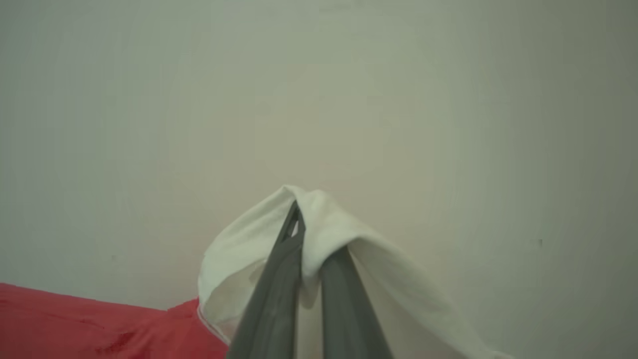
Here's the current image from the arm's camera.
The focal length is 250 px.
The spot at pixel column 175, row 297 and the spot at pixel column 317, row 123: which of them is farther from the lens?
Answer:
The spot at pixel column 175, row 297
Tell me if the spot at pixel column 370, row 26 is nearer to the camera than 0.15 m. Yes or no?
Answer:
No
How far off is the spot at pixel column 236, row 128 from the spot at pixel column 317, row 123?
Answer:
About 0.104 m
